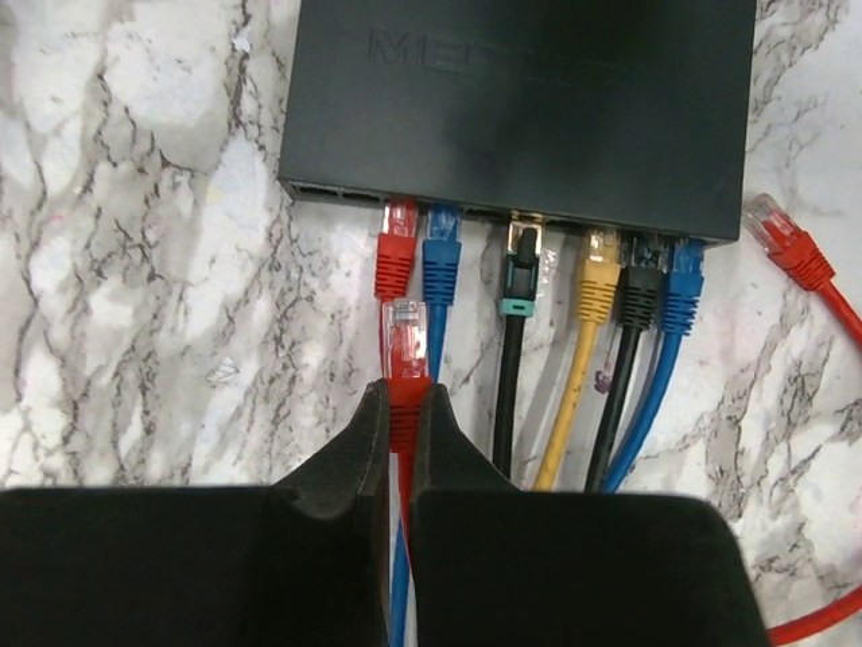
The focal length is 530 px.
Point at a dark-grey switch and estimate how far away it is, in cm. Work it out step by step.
Position in the image: (519, 108)
Endpoints: (289, 91), (746, 123)
Span in pixels = √((746 - 289)² + (123 - 91)²) = 458 px
Actual span ≈ 15.8 cm
Distance = focal length · actual span / span in pixels = 530 · 15.8 / 458 = 18.3 cm
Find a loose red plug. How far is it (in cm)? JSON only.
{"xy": [788, 243], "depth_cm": 20.5}
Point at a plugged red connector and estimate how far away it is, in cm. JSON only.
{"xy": [395, 250], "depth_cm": 17.9}
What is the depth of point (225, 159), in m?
0.19
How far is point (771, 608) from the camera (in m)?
0.20
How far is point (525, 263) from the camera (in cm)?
17.9
